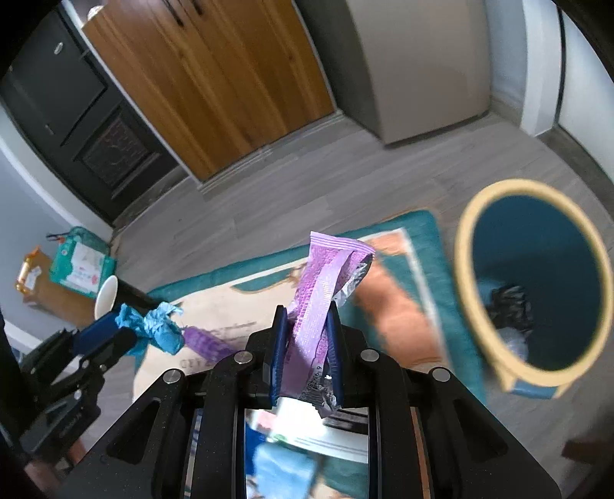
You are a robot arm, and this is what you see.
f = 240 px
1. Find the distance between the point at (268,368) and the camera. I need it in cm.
7.6 centimeters
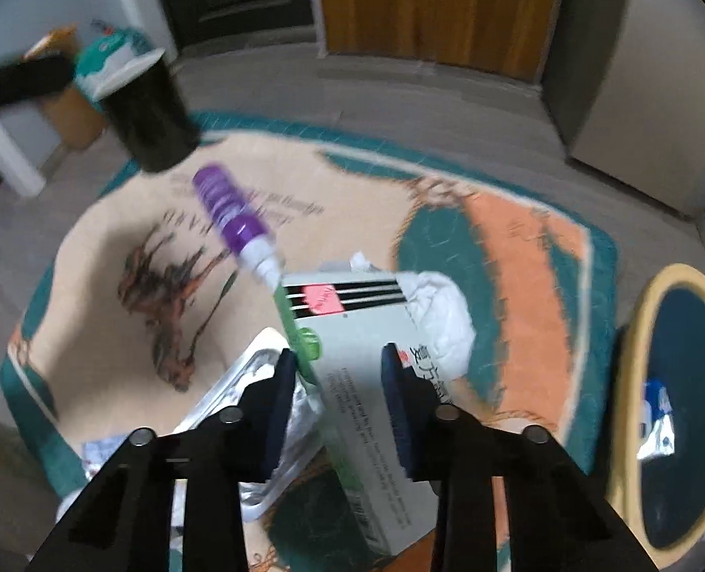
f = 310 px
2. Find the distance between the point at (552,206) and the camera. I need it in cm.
20.4 centimeters
